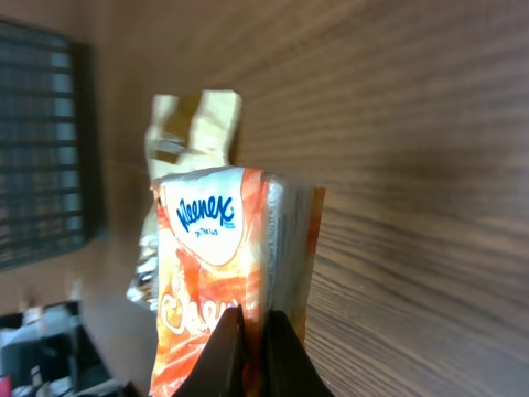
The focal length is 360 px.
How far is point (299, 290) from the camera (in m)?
0.107
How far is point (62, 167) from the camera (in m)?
0.540
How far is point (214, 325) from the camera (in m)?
0.102
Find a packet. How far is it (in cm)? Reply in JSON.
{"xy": [239, 214], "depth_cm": 9.4}
